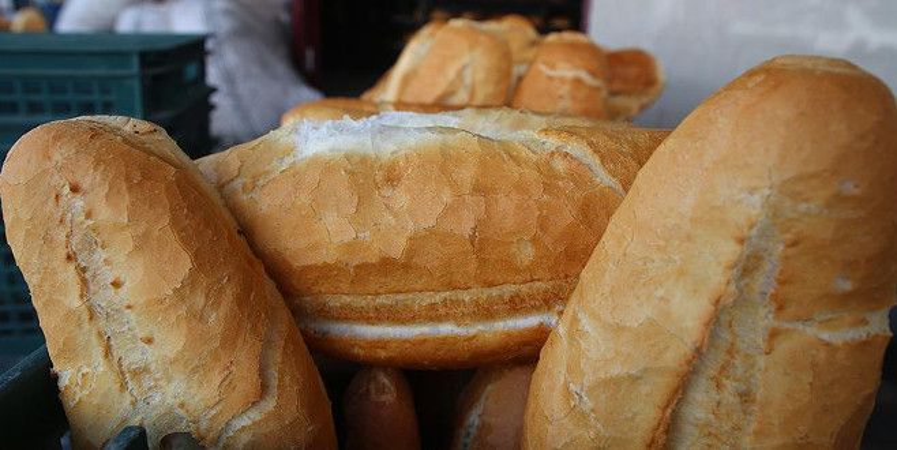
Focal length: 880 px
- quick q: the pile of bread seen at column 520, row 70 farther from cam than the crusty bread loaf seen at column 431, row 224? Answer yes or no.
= yes
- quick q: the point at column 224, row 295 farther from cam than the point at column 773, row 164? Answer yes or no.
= yes
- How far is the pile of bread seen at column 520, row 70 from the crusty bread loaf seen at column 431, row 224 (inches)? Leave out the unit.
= 22.4
